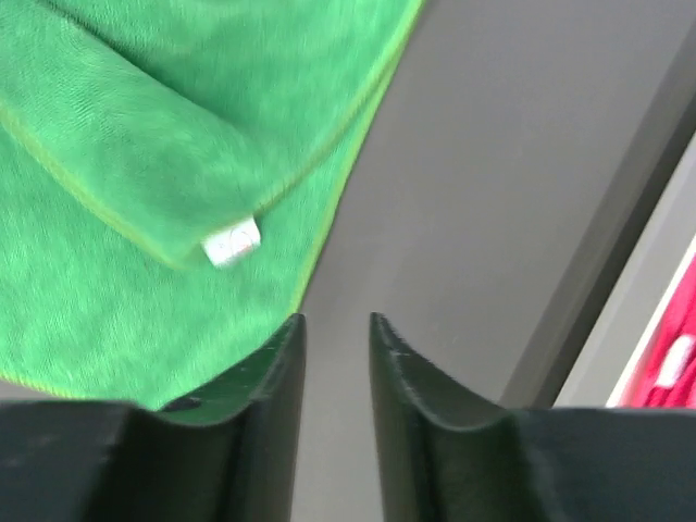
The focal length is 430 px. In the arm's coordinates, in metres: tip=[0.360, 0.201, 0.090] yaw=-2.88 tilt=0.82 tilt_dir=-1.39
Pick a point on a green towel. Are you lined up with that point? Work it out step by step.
Green towel: pixel (163, 122)
Going straight down, the gripper lands at: (327, 296)
Offset right in the image ~ -0.078 m
Offset up in the image ~ 0.084 m
Image right, in the arm's axes = (cos(yaw), sin(yaw)) = (cos(-2.88), sin(-2.88)) = (-0.966, -0.259)
Image up, in the arm's axes = (-sin(yaw), cos(yaw)) = (0.259, -0.966)
Move = offset right * image right + offset up * image up = -0.078 * (-0.966, -0.259) + 0.084 * (0.259, -0.966) = (0.097, -0.061) m
Goal = tip + move = (0.360, 0.201) + (0.097, -0.061) = (0.457, 0.140) m
Distance to move = sqrt(0.097**2 + (-0.061)**2) = 0.115 m
Lined up (within 0.02 m)? 0.115 >= 0.02, so no
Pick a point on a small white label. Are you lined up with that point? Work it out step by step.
Small white label: pixel (237, 239)
Going straight down, the gripper lands at: (327, 296)
Offset right in the image ~ -0.044 m
Offset up in the image ~ 0.029 m
Image right, in the arm's axes = (cos(yaw), sin(yaw)) = (cos(-2.88), sin(-2.88)) = (-0.966, -0.259)
Image up, in the arm's axes = (-sin(yaw), cos(yaw)) = (0.259, -0.966)
Move = offset right * image right + offset up * image up = -0.044 * (-0.966, -0.259) + 0.029 * (0.259, -0.966) = (0.050, -0.017) m
Goal = tip + move = (0.360, 0.201) + (0.050, -0.017) = (0.410, 0.184) m
Distance to move = sqrt(0.050**2 + (-0.017)**2) = 0.053 m
Lined up (within 0.02 m)? 0.053 >= 0.02, so no
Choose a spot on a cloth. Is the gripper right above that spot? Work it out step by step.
Cloth: pixel (668, 380)
Going straight down, the gripper lands at: (327, 296)
Offset right in the image ~ 0.161 m
Offset up in the image ~ -0.036 m
Image right, in the arm's axes = (cos(yaw), sin(yaw)) = (cos(-2.88), sin(-2.88)) = (-0.966, -0.259)
Image up, in the arm's axes = (-sin(yaw), cos(yaw)) = (0.259, -0.966)
Move = offset right * image right + offset up * image up = 0.161 * (-0.966, -0.259) + (-0.036) * (0.259, -0.966) = (-0.165, -0.007) m
Goal = tip + move = (0.360, 0.201) + (-0.165, -0.007) = (0.195, 0.194) m
Distance to move = sqrt((-0.165)**2 + (-0.007)**2) = 0.165 m
Lined up (within 0.02 m)? 0.165 >= 0.02, so no
